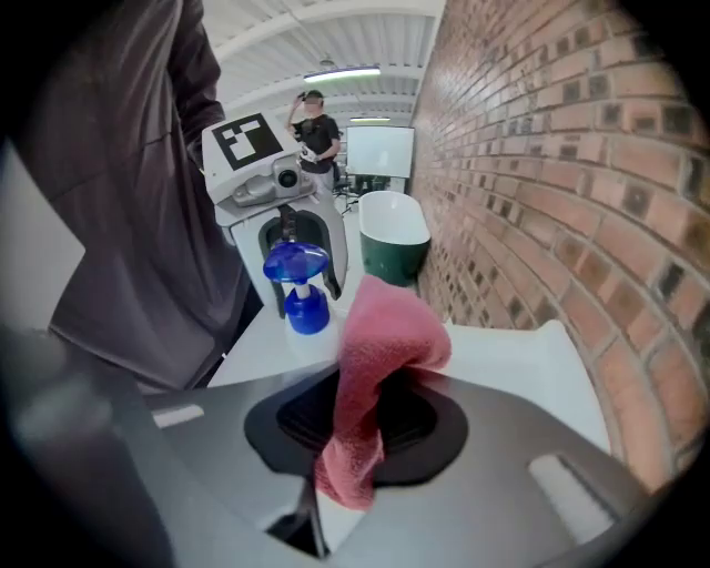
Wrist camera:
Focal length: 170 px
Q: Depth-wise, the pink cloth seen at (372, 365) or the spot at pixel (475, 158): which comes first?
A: The pink cloth seen at (372, 365).
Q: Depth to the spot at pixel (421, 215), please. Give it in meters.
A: Roughly 1.577 meters.
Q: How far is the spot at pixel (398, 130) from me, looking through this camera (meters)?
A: Roughly 2.300 meters.
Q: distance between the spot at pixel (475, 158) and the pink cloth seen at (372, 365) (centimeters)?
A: Roughly 84.6 centimeters.
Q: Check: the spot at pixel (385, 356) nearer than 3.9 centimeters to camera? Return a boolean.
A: False
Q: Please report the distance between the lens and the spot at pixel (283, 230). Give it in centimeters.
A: Roughly 15.7 centimeters.
